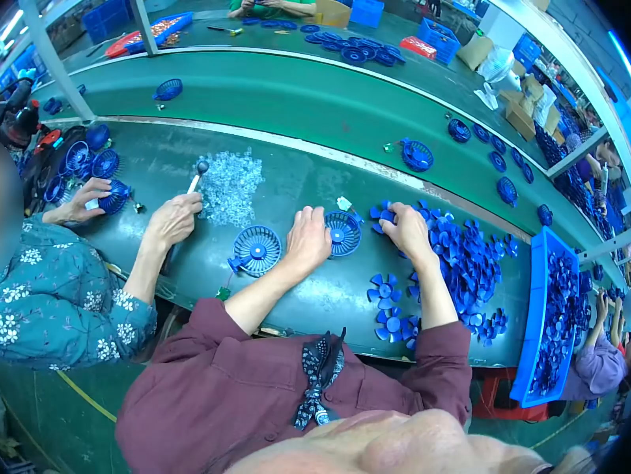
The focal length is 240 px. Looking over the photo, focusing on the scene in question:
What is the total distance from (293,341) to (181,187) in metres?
0.418

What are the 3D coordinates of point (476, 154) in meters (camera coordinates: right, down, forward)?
(0.553, -0.280, 0.657)

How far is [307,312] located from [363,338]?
0.123 meters

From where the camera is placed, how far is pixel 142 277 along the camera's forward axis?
1.113 ft

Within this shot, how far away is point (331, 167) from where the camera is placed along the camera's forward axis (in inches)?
21.50

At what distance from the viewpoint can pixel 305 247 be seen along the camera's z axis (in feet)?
1.324

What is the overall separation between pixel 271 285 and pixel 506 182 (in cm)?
81.0

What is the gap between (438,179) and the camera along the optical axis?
0.585m

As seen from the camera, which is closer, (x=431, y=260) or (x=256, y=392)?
(x=256, y=392)

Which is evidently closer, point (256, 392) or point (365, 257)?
point (256, 392)

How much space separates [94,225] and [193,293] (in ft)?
1.090

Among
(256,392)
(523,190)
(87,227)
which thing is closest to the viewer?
(256,392)

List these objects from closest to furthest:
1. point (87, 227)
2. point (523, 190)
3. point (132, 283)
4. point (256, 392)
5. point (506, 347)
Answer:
point (256, 392), point (132, 283), point (87, 227), point (506, 347), point (523, 190)

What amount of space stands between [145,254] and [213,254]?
0.465 feet

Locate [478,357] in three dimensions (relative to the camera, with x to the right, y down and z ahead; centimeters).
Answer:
(41.8, 29.9, 45.5)

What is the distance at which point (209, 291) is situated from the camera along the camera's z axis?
43.4 cm

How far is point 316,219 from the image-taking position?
429 mm

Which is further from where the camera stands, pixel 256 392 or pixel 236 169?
pixel 236 169

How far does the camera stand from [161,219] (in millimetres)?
361

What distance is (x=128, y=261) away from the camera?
425 millimetres

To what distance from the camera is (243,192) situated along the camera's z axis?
1.628 feet

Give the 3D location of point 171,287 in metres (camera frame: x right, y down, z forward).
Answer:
(-0.288, 0.102, 0.418)

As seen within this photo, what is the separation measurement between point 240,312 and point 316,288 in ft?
0.514
